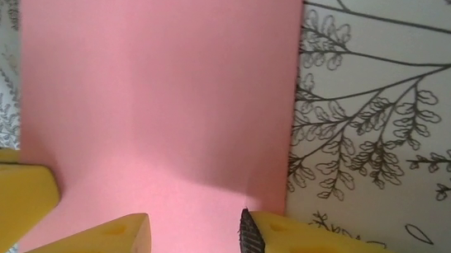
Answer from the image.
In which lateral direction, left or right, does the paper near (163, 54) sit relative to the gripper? left
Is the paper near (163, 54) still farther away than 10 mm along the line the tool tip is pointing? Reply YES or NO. YES
